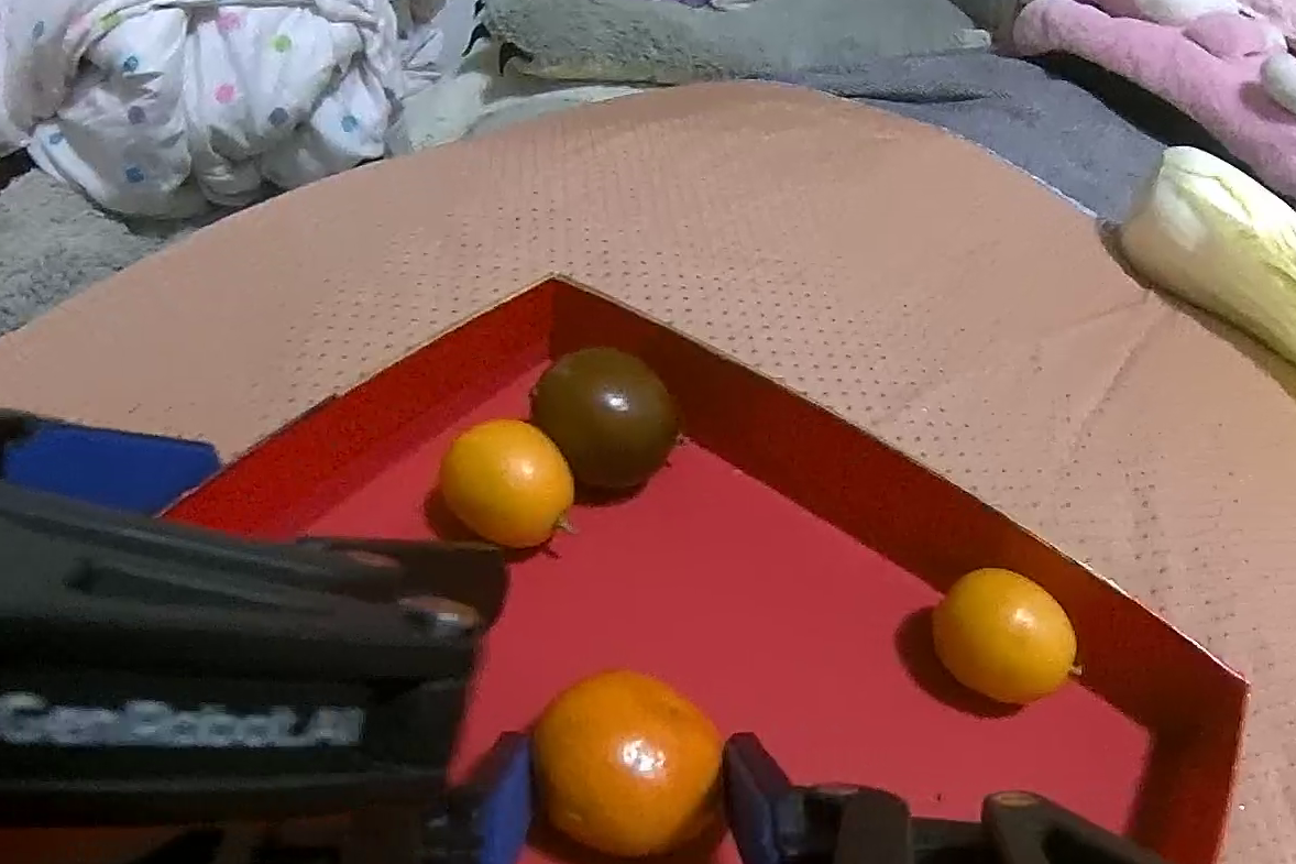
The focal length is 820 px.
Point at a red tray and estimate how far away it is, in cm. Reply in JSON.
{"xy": [1196, 746], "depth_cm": 17.1}
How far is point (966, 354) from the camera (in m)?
0.285
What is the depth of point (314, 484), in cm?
21.0
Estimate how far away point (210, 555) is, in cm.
8.1
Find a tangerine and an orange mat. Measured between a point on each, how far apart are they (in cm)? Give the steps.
Tangerine: pixel (627, 762), depth ≈ 14.3 cm
Orange mat: pixel (943, 242), depth ≈ 33.8 cm
Gap across the image ≈ 23.3 cm
Depth gap = 33.8 − 14.3 = 19.5 cm
Total distance = √(gap across the image² + depth gap²) = √(23.3² + 19.5²) = 30.4 cm
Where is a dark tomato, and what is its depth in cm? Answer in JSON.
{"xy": [606, 415], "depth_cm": 20.8}
